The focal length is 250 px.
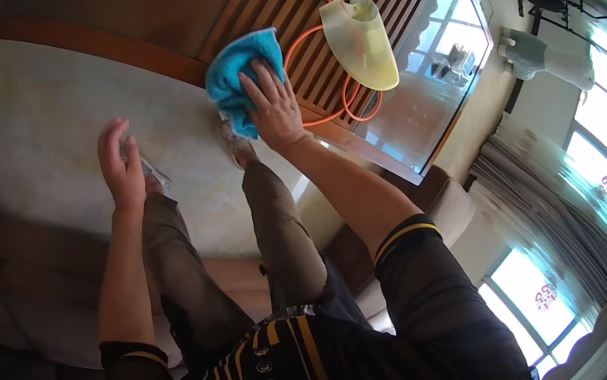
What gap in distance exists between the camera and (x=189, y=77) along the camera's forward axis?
323 mm

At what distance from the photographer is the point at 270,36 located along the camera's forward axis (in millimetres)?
339

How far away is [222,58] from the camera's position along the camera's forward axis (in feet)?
1.03

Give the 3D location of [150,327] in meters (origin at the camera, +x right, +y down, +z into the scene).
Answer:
(-0.228, 0.211, 0.281)

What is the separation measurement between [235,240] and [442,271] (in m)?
1.11

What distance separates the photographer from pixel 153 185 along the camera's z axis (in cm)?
71.8

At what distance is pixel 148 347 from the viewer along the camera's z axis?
0.24m

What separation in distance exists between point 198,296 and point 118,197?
0.28 meters

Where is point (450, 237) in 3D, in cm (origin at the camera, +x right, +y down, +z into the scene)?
(96.0, 30.7, 139.4)

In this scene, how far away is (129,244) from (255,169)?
21.06 inches

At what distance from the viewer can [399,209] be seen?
11.30 inches

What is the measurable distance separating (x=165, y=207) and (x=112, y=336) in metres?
0.50

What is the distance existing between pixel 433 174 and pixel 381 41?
887 mm

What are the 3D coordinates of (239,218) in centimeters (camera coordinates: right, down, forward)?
(-29.3, 13.0, 110.6)

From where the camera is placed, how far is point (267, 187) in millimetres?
634

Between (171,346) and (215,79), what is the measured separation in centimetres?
51.4

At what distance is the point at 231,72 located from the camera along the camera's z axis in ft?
1.08

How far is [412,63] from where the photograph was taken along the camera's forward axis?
10.015 ft

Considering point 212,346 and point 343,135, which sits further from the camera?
point 343,135
